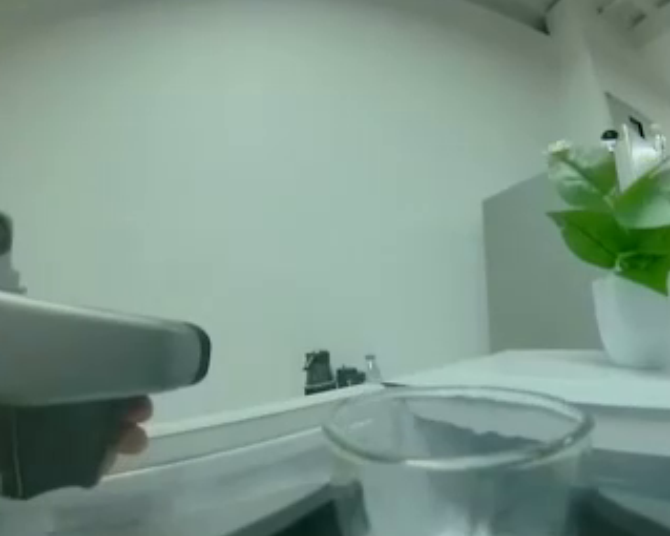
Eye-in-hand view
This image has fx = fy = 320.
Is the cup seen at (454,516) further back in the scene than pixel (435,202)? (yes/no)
no
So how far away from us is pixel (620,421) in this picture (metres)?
0.109 m
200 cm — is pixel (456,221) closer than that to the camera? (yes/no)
yes
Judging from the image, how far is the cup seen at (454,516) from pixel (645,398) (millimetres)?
165 mm
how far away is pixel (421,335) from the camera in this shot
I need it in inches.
38.7 in
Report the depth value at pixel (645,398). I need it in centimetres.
11.0 cm
